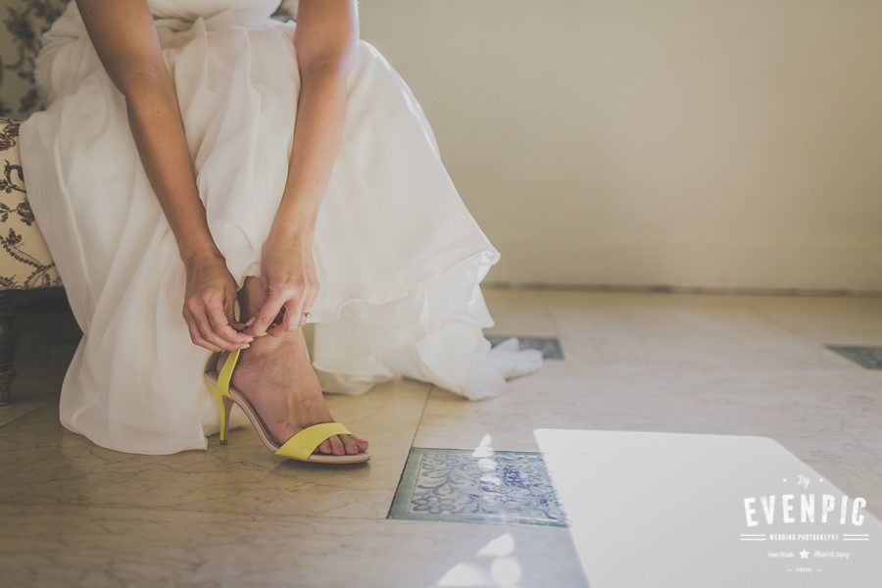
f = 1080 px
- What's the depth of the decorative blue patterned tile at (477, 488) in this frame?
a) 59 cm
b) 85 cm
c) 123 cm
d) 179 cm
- c
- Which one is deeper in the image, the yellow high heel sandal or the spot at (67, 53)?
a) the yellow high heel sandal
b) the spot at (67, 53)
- b
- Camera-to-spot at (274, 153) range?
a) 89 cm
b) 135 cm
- b
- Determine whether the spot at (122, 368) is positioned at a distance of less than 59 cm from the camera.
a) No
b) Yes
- a
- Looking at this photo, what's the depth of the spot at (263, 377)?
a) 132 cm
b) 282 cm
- a
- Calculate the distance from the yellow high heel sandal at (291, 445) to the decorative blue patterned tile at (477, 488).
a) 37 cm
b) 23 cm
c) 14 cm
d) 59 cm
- b
